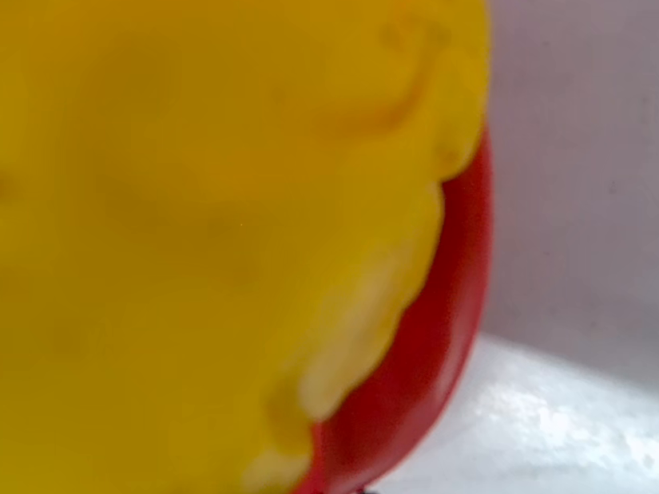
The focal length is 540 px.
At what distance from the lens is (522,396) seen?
11.8cm

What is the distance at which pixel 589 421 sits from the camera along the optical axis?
112mm

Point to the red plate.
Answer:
(430, 346)

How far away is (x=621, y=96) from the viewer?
9.1 centimetres

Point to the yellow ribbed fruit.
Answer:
(11, 139)

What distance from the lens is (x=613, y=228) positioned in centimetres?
9.9

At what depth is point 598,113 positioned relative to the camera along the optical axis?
0.094 meters

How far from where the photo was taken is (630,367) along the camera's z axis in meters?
0.105
